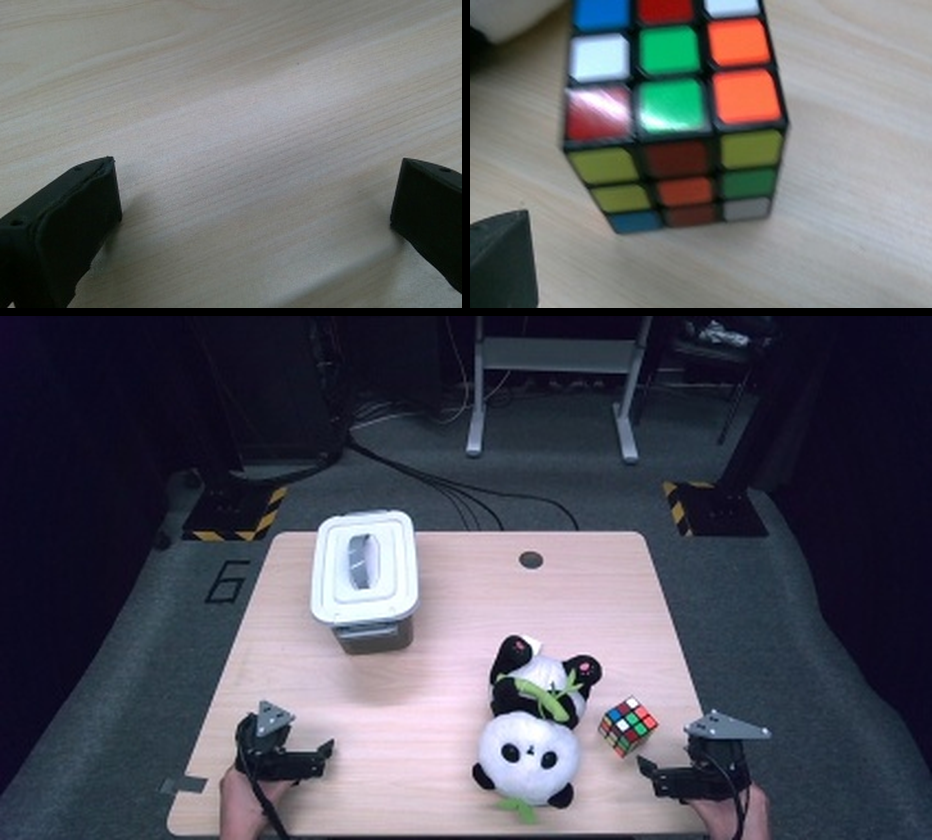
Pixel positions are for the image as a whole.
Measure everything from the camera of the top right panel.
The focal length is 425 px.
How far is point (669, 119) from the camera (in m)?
0.105
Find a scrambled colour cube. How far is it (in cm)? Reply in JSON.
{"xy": [673, 98], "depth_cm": 10.8}
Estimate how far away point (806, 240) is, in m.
0.149
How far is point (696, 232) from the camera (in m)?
0.151
